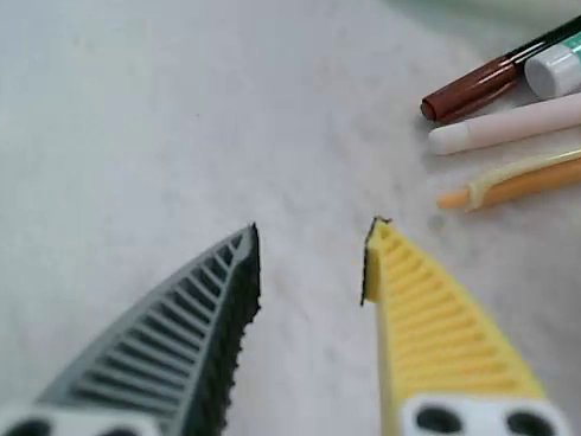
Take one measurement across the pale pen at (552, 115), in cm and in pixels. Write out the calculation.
Actual size ≈ 1.2 cm
Edges: (549, 100), (556, 131)
Size in the image = sqrt((556 - 549)^2 + (131 - 100)^2) = 32 px
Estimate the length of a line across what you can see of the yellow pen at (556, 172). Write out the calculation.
Actual size ≈ 1.2 cm
Edges: (552, 155), (560, 187)
Size in the image = sqrt((560 - 552)^2 + (187 - 155)^2) = 33 px
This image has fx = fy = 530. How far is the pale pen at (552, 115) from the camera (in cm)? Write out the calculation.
Depth = focal length * actual size / size in the image = 530 * 1.2 / 32 = 19.9 cm
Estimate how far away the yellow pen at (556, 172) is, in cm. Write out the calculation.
Depth = focal length * actual size / size in the image = 530 * 1.2 / 33 = 19.3 cm
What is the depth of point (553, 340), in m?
0.169
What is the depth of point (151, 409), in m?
0.080
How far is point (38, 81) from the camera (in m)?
0.299
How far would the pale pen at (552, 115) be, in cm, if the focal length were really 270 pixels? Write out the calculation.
Depth = focal length * actual size / size in the image = 270 * 1.2 / 32 = 10.1 cm
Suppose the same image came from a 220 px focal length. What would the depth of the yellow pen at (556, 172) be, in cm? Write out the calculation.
Depth = focal length * actual size / size in the image = 220 * 1.2 / 33 = 8.0 cm
